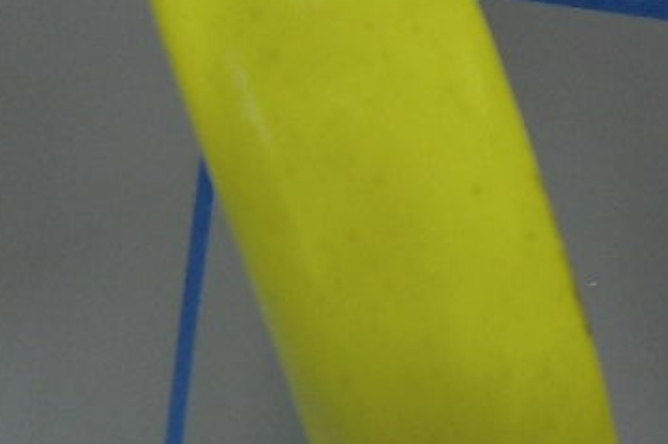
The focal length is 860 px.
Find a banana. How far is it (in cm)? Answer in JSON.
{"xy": [353, 107], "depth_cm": 9.4}
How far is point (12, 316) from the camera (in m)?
0.476
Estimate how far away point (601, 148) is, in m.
0.377
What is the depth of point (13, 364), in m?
0.479
